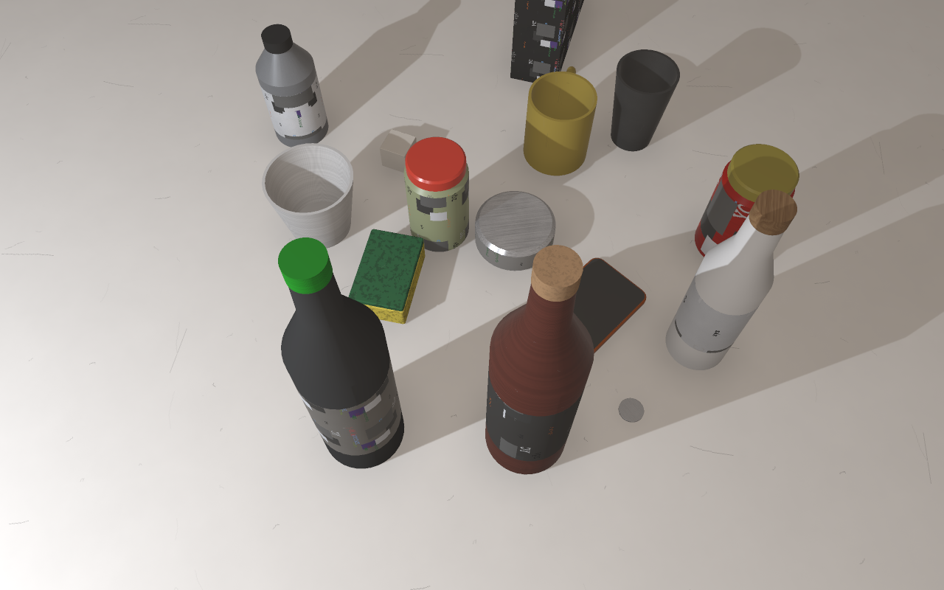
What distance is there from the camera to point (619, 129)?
0.858 meters

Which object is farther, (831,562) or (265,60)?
(265,60)

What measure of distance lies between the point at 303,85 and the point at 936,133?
741mm

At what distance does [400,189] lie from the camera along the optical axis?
0.853m

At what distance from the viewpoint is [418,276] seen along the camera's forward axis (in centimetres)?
79.0

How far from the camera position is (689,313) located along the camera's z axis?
2.235 ft

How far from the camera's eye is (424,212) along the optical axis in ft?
2.447

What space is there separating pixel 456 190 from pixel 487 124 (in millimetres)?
207

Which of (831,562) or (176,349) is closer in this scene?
(831,562)

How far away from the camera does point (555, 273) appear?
0.446 metres

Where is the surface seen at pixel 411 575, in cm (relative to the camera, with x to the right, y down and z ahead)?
(-5.2, 24.1, 64.7)

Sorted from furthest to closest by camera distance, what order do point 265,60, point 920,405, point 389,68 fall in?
point 389,68, point 265,60, point 920,405

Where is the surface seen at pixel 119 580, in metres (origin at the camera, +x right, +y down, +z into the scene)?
(-0.302, 0.244, 0.645)

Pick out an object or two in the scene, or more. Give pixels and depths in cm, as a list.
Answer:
- sponge (389, 274): 75.7 cm
- mug (554, 136): 80.8 cm

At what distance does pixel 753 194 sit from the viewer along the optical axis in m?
0.695

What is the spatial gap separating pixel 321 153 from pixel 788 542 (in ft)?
1.911

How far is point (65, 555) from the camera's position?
25.78 inches

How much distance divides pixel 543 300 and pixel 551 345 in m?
0.051
